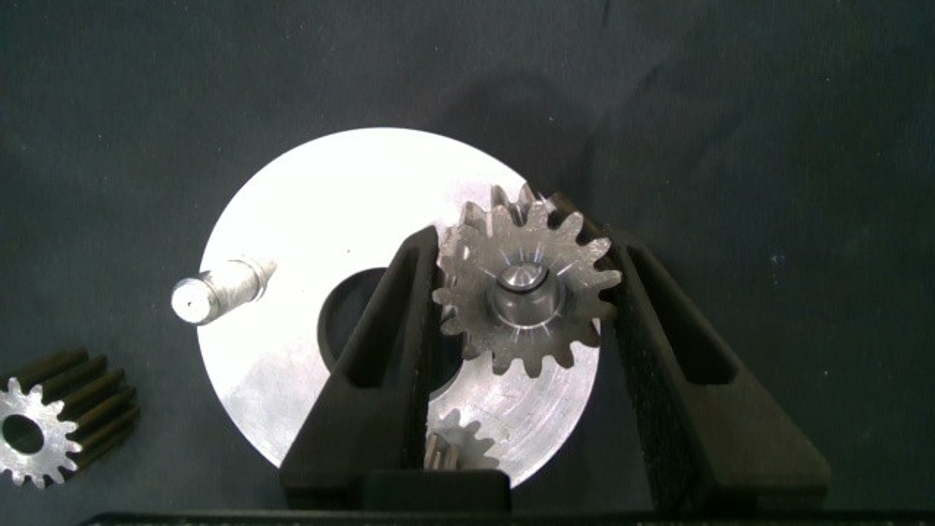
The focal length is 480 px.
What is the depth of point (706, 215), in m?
0.147
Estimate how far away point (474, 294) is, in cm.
10.3
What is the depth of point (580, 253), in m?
0.099
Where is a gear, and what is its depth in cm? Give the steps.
Pixel: (523, 279)
Endpoints: (442, 247), (594, 319)
Span in pixels = sqrt((594 - 442)^2 + (319 - 247)^2) = 168 px
Physical span ≈ 3.7 cm
Depth = focal length * physical span / span in pixels = 480 * 3.7 / 168 = 10.6 cm
